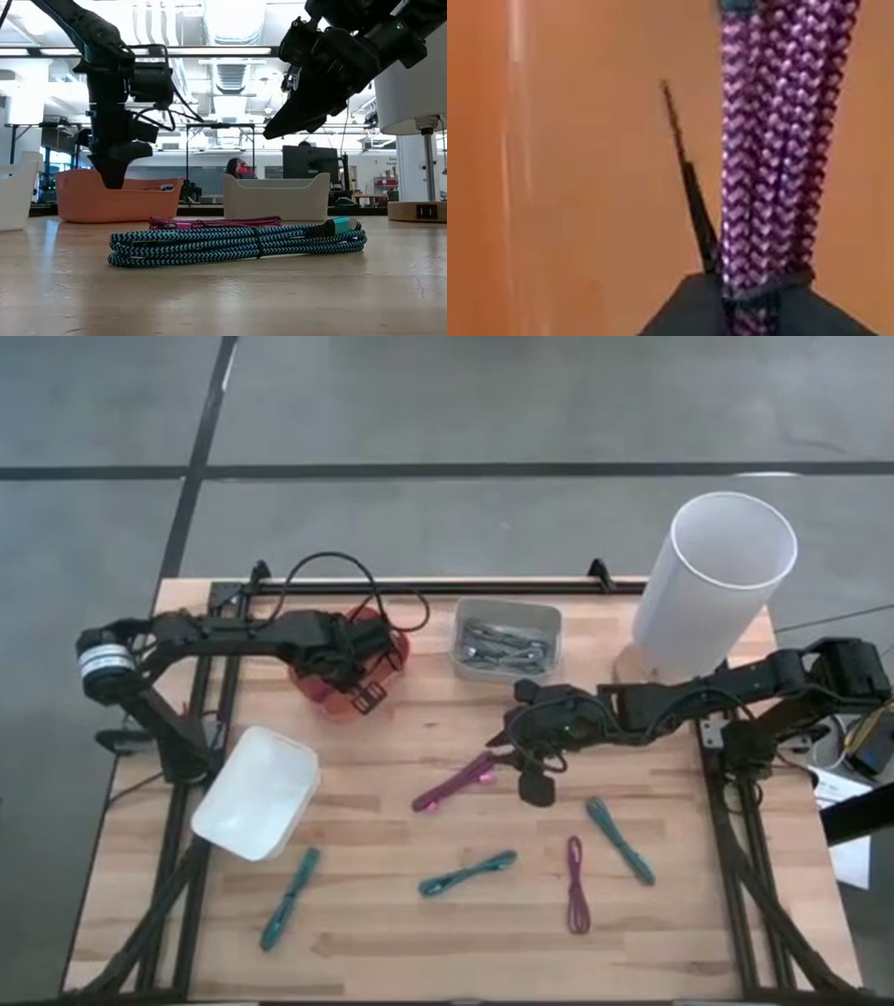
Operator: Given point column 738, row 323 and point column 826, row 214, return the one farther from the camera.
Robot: point column 826, row 214
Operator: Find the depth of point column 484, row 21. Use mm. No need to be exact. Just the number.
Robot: 164
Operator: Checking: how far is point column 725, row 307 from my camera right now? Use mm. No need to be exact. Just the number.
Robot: 98
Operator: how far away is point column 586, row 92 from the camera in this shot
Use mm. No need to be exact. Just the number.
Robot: 165
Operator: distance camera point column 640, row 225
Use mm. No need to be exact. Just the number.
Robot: 164
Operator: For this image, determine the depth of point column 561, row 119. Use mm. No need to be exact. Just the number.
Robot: 167
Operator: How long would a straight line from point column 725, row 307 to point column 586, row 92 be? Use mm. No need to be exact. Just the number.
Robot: 80
